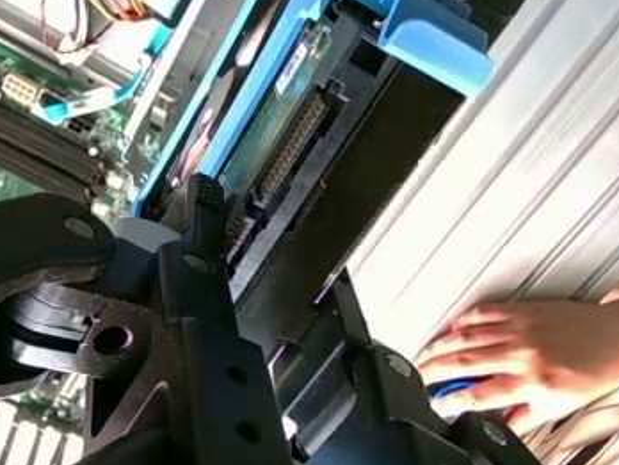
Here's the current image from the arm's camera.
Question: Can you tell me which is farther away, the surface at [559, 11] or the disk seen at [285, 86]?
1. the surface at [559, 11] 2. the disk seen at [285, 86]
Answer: 1

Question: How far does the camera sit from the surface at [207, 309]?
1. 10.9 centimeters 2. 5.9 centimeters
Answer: 1

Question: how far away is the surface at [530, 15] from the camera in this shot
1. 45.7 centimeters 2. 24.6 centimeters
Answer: 1

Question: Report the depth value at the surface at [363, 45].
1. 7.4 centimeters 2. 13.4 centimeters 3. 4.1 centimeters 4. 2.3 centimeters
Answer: 2

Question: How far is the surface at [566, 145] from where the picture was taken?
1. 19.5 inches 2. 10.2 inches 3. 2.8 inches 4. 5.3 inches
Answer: 1

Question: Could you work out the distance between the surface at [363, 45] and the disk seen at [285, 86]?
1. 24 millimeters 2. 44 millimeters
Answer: 1

